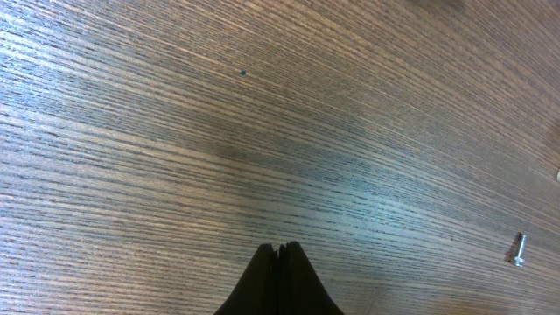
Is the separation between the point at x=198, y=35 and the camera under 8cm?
No
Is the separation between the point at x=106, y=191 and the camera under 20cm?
Yes
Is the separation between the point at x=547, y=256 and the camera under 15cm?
No
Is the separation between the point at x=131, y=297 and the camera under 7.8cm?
No
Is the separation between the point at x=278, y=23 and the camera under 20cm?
Yes
